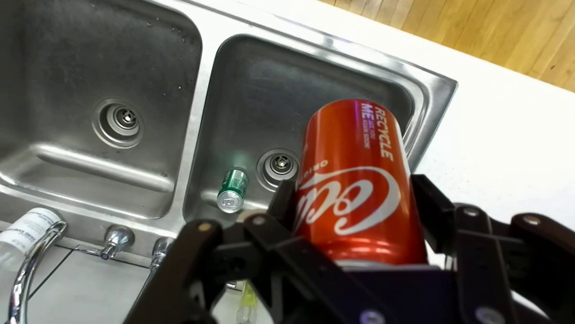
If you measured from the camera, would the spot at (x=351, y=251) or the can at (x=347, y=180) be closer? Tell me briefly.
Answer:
The nearer one is the spot at (x=351, y=251).
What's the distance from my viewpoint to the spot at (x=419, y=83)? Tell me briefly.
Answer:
55 centimetres.
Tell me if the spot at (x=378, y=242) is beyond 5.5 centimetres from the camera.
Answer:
Yes.
